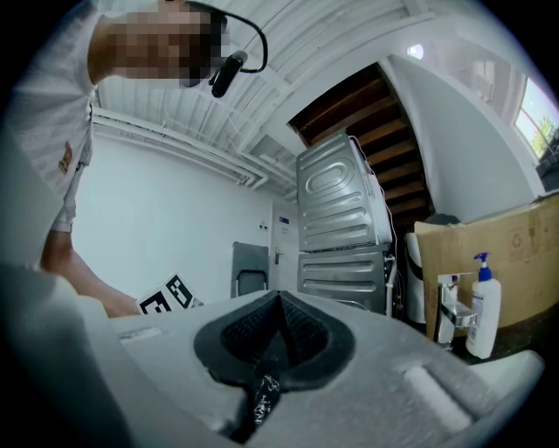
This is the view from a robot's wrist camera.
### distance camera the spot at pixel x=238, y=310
7 centimeters

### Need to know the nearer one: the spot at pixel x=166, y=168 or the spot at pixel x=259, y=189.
The spot at pixel x=166, y=168

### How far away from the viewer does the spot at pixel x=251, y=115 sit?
146 centimeters

